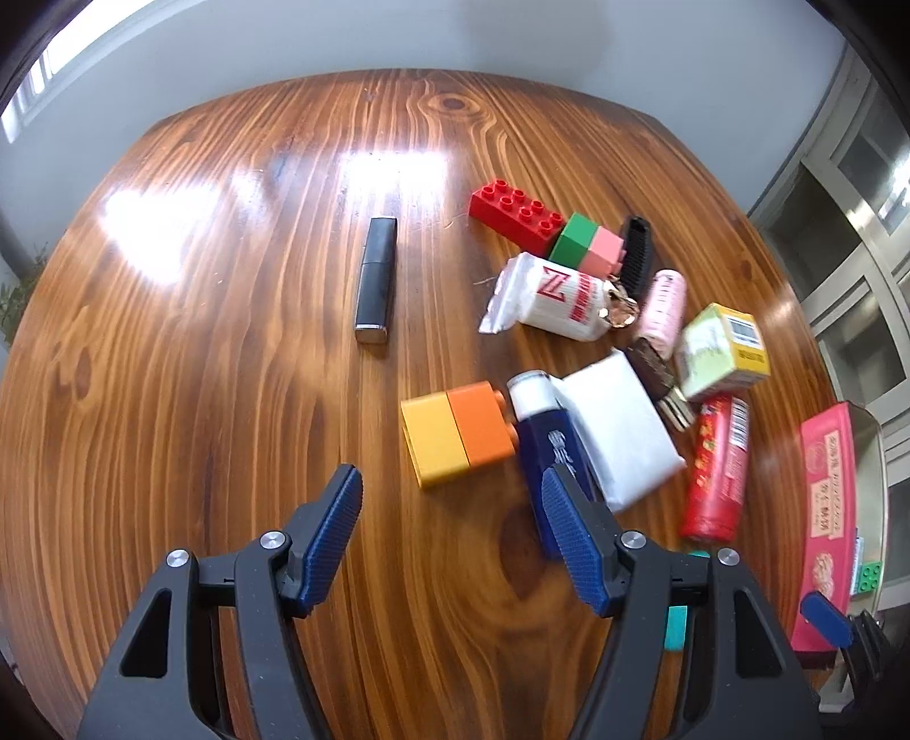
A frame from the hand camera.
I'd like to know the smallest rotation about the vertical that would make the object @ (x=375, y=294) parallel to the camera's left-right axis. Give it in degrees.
88

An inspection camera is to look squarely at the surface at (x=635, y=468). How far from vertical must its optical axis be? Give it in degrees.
5

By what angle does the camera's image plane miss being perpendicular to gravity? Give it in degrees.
27

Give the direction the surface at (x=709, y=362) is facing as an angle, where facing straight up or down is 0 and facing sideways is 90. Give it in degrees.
90

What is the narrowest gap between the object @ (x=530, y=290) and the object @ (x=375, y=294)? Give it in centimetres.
4.8

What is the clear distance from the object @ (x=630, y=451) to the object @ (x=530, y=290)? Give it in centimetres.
1.0

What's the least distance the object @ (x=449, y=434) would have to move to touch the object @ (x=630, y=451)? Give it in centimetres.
3.6

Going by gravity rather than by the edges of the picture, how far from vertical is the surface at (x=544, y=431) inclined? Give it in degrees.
82

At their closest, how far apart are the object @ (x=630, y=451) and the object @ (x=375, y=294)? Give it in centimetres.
8.4

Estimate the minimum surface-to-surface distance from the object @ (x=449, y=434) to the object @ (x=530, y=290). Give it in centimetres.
4.3

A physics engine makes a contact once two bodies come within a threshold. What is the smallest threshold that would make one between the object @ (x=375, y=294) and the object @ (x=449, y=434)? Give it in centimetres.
4.4

